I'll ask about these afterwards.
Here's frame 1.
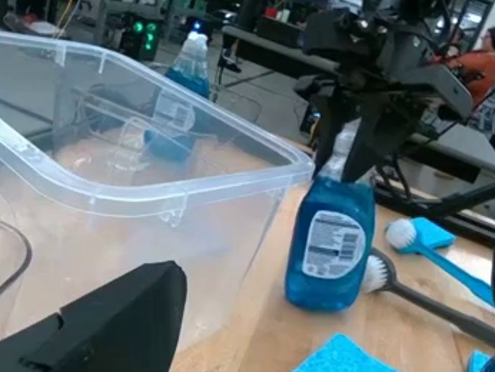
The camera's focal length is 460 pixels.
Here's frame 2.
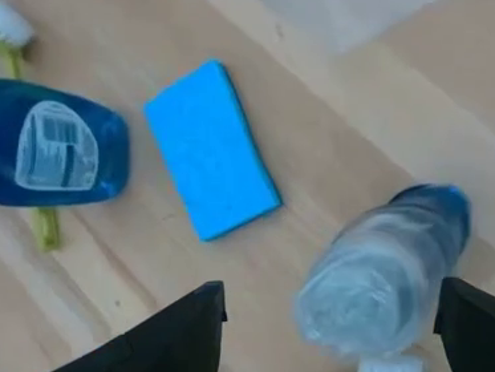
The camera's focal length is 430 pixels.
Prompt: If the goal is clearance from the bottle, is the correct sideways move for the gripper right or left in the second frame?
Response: right

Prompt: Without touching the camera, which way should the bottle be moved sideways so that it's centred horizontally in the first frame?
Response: left

